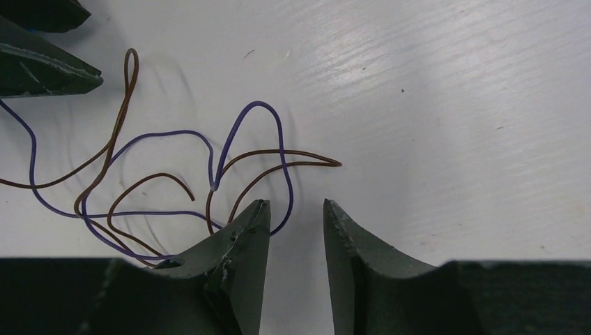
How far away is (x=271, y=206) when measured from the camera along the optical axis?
0.543 ft

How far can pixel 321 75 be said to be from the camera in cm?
14.4

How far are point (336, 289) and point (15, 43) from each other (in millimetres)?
153

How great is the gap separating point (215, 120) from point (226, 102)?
12 mm

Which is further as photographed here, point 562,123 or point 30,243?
point 30,243

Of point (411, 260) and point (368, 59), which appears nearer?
point (411, 260)

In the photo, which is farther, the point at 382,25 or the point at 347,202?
the point at 347,202

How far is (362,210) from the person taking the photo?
0.155 metres

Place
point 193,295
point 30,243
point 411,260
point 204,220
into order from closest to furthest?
point 193,295
point 411,260
point 204,220
point 30,243

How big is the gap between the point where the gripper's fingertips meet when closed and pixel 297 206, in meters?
0.013

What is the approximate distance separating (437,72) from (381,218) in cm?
7.3

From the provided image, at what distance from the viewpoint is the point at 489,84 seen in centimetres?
12.9

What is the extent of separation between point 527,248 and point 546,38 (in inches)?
3.69

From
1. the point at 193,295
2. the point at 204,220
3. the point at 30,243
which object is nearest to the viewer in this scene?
the point at 193,295

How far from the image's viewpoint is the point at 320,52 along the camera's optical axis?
0.464 feet

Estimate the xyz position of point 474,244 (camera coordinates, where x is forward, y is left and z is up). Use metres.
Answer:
(0.146, -0.085, -0.036)

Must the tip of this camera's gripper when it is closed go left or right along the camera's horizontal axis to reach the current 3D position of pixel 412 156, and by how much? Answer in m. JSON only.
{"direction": "right", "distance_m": 0.055}

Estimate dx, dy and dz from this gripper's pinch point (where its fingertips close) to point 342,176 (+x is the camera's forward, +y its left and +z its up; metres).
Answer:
(0.004, -0.023, 0.016)

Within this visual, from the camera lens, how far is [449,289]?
33 millimetres

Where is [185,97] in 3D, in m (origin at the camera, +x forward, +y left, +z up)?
(0.162, 0.063, 0.040)

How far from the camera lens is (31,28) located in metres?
0.160

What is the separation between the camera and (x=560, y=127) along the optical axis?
0.127 meters

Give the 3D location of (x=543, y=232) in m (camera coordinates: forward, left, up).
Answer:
(0.138, -0.114, -0.028)

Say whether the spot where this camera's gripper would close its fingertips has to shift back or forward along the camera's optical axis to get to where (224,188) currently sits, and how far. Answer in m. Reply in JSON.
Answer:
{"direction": "forward", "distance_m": 0.020}

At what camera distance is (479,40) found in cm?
12.6

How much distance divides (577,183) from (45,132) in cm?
29.2

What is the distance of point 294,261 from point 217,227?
1.95 inches
